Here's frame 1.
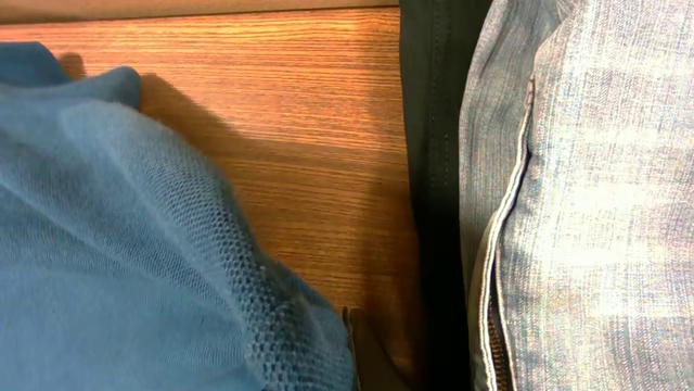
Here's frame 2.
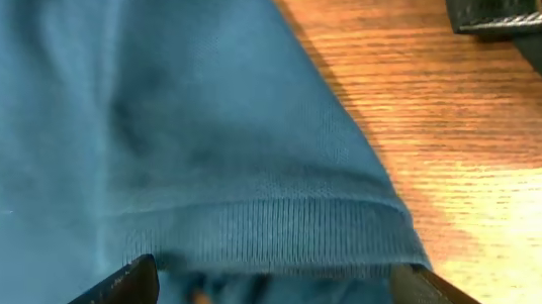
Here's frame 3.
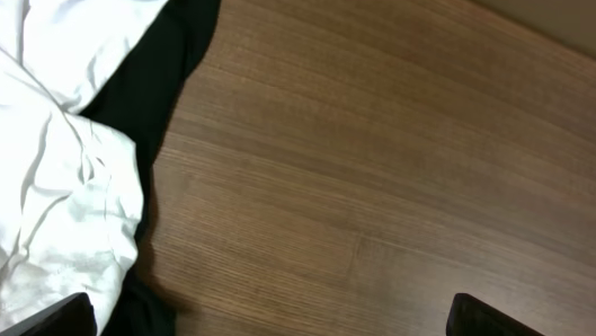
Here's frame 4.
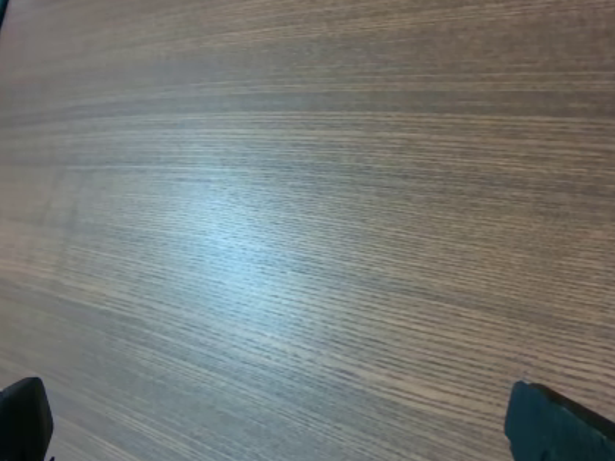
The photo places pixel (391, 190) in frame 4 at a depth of 26.2 cm.
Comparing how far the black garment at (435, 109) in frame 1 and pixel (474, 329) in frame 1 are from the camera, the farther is the black garment at (435, 109) in frame 1.
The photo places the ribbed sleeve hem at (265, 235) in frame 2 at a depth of 10.9 cm.
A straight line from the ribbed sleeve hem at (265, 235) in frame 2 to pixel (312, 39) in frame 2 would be 7.3 cm long.
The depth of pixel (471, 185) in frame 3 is 38.0 cm.
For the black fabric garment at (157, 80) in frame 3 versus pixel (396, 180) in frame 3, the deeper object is pixel (396, 180) in frame 3.
